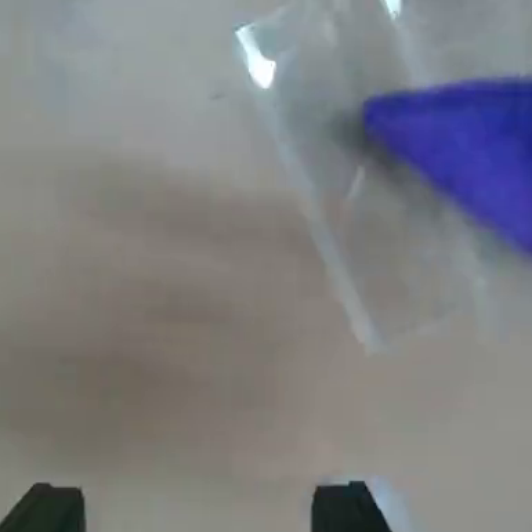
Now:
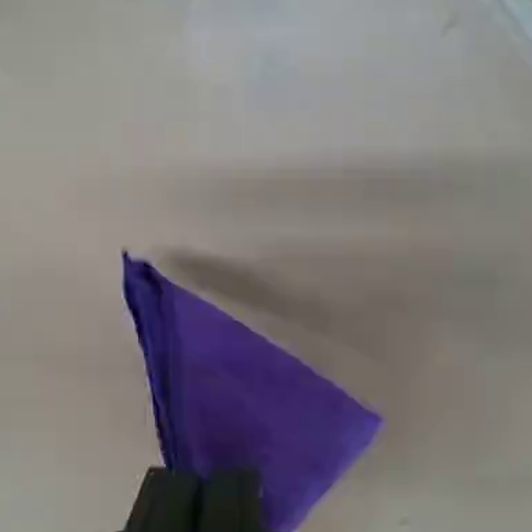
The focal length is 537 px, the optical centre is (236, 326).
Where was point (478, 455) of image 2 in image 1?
[204, 463]
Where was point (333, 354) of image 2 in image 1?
[90, 353]
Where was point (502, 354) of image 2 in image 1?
[234, 378]
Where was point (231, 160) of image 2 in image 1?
[20, 154]
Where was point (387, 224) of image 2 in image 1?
[154, 247]
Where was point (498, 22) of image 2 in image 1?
[264, 106]
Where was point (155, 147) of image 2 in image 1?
out of view
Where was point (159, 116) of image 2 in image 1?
out of view
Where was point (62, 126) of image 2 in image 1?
out of view
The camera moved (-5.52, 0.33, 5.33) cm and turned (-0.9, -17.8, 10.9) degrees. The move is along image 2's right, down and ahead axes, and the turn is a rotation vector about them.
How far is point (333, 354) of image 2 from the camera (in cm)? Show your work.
In image 1: (90, 353)
Lens distortion: small
Corrected for the turn = (90, 353) rotated by (0.9, 17.8, -10.9) degrees = (266, 354)
Parallax in x = 266 - 333 = -67 px
Pixels from centre = 266 - 236 = 30 px
Depth = (focal length × move right - pixels from centre × move ahead) / parallax = (537 × (-5.52) - 30 × 5.33) / (-67) = (-2964.24 - 159.9) / (-67) = -3124.14 / (-67) = 46.6 cm
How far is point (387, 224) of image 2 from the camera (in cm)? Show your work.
In image 1: (154, 247)
Lens distortion: small
Corrected for the turn = (154, 247) rotated by (0.9, 17.8, -10.9) degrees = (307, 240)
Parallax in x = 307 - 387 = -80 px
Pixels from centre = 307 - 236 = 71 px
Depth = (focal length × move right - pixels from centre × move ahead) / parallax = (537 × (-5.52) - 71 × 5.33) / (-80) = (-2964.24 - 378.43) / (-80) = -3342.67 / (-80) = 41.8 cm
